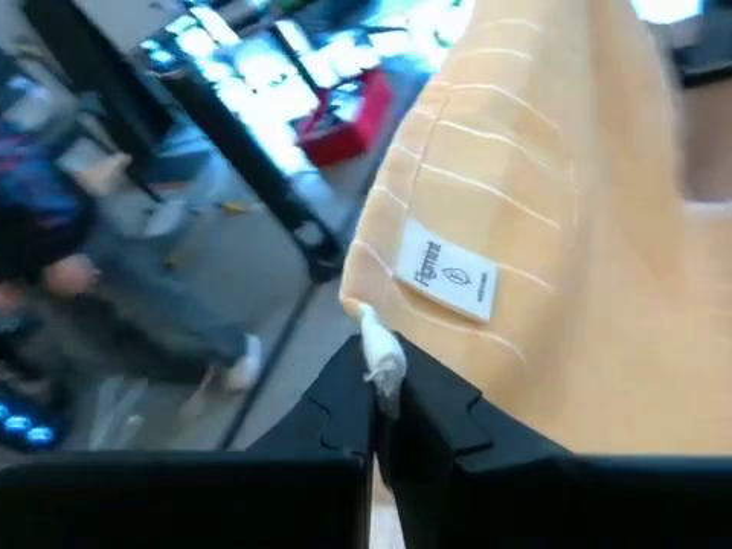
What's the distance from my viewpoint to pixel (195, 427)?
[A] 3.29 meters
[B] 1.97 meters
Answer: [B]
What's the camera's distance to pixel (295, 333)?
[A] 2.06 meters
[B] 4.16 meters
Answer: [A]
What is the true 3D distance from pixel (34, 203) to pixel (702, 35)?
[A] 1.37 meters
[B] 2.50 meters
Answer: [A]
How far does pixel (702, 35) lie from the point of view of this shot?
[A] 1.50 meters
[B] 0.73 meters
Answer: [B]
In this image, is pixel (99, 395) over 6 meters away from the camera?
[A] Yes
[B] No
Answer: [B]
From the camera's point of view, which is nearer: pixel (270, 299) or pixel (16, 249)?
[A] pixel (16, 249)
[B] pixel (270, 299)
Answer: [A]
